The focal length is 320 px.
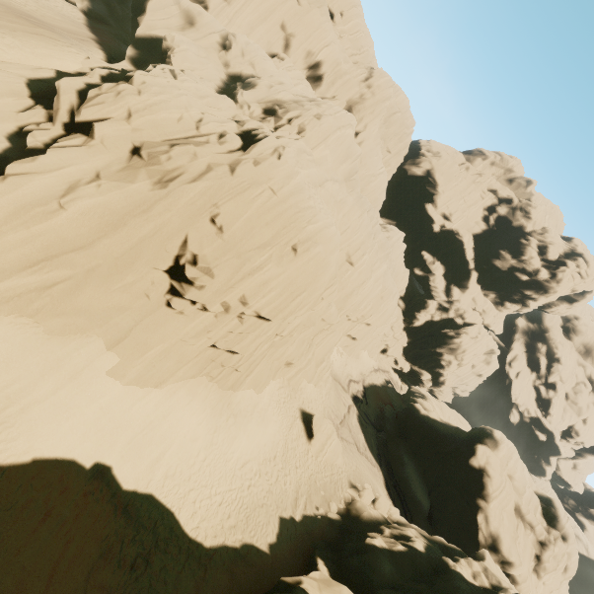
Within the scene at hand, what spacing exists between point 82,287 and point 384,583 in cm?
1955

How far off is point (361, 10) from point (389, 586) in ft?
203

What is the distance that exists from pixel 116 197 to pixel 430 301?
5166 cm

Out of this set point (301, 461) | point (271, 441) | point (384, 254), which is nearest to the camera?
point (271, 441)

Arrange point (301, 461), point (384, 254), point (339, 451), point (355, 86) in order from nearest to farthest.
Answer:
point (301, 461) < point (339, 451) < point (384, 254) < point (355, 86)

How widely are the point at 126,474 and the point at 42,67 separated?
20.0 meters

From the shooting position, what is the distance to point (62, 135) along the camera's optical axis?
42.7 feet

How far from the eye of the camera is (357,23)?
41.4 metres

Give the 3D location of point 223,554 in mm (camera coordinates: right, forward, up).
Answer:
(-3238, 14229, -11316)

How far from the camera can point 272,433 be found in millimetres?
21692

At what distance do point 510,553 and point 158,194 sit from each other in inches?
1466

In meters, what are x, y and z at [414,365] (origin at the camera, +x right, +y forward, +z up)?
(21.58, 57.85, -12.46)

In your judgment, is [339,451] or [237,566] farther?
[339,451]

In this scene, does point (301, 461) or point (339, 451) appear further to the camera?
point (339, 451)

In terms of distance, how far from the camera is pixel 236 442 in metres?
18.4

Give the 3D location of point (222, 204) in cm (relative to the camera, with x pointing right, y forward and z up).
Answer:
(-318, 1343, 396)

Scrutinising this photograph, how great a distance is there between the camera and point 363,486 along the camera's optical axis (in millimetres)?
26051

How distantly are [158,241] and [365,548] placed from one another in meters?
19.4

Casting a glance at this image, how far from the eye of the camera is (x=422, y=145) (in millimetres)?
57853

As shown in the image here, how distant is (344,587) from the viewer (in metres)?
14.3

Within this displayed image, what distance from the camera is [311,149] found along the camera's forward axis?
20.0 m

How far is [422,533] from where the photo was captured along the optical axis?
23716mm

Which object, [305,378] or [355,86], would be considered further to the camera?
[355,86]
